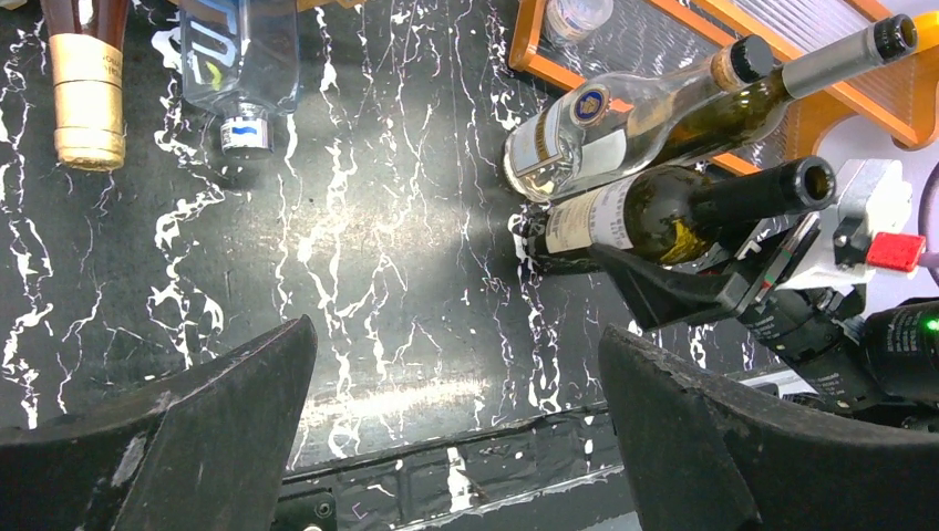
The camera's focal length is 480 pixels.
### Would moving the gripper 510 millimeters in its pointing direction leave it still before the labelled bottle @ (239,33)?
no

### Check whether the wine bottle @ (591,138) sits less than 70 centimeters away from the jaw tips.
yes

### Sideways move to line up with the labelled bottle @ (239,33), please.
Estimate: 0.143 meters left.

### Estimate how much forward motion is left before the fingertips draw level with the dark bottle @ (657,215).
It's 0.153 meters.

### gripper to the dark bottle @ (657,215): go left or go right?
Pretty sure it's right.

